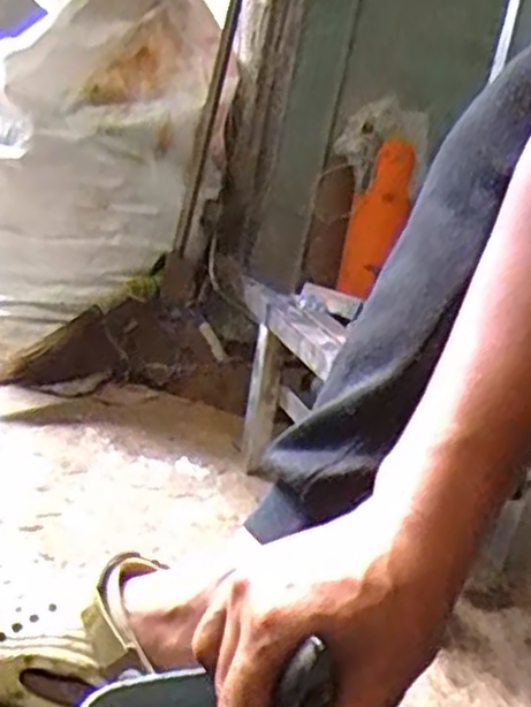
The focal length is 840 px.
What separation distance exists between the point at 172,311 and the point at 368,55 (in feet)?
1.402

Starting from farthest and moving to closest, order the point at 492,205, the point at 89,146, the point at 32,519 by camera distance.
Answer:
1. the point at 89,146
2. the point at 32,519
3. the point at 492,205

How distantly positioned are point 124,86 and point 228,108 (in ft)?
0.453

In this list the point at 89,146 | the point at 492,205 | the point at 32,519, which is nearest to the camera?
the point at 492,205

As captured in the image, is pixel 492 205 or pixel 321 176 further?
pixel 321 176

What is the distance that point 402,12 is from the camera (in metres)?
1.118

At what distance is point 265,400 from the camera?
3.018 ft

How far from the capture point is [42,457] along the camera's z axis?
0.903 meters

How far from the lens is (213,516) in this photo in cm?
83.3

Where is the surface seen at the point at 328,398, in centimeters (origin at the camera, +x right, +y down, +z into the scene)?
(4.1, 2.9, 54.5)

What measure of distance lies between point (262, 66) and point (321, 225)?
0.232 m

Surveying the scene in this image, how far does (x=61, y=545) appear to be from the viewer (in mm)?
757

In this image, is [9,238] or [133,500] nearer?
[133,500]

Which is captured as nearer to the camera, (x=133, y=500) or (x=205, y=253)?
(x=133, y=500)

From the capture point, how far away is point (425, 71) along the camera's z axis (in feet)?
3.817

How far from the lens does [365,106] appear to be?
1145mm

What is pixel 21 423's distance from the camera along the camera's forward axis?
0.985 m

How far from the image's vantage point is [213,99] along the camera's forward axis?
107.1 centimetres

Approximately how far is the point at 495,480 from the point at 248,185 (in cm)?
83.8

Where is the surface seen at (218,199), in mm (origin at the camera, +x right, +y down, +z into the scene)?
(-66, -212, 1151)

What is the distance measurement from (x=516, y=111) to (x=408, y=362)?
16.2 cm

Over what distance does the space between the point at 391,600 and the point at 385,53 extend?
3.085 ft

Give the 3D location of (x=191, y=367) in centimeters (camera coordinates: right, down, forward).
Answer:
(-10.3, 2.0, 115.9)
